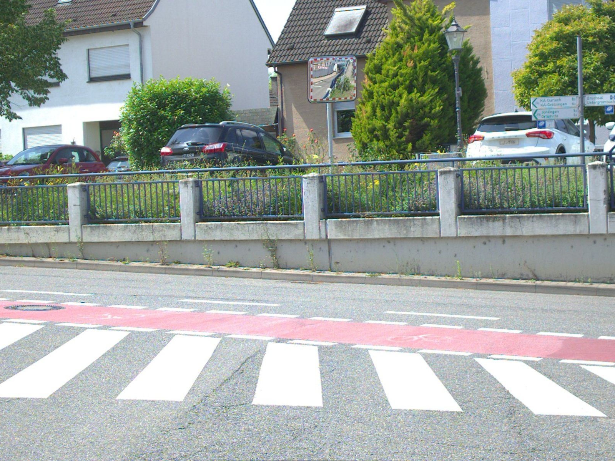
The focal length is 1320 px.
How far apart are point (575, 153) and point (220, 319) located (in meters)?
11.8

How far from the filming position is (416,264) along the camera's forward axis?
76.2 ft

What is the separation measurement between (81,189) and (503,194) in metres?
8.46

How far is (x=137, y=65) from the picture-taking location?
52.0 m

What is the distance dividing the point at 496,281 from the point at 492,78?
19742mm

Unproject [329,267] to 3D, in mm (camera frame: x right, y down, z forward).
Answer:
(410, 658, 23849)

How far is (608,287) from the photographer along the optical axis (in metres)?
21.6

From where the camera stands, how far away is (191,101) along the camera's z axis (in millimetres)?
39742

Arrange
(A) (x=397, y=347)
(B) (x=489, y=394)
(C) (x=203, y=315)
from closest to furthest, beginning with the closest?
(B) (x=489, y=394) → (A) (x=397, y=347) → (C) (x=203, y=315)

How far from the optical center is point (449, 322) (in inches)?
641

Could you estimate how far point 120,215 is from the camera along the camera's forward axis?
25870mm

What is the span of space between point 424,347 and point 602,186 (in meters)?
9.15

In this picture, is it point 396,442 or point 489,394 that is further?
point 489,394

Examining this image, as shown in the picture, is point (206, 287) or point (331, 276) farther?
point (331, 276)

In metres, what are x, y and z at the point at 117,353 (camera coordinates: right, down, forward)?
(-1.78, 1.15, 12.37)

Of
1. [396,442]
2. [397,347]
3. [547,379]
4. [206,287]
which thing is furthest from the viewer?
[206,287]

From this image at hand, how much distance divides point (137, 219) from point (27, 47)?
630 centimetres

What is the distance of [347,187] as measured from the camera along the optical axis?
79.1 ft

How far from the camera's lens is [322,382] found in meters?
10.8

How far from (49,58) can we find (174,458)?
983 inches

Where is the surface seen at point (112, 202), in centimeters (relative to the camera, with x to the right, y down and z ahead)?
(-391, -56, 2637)

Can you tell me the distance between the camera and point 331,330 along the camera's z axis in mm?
14972

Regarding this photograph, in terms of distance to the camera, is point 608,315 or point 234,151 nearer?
point 608,315
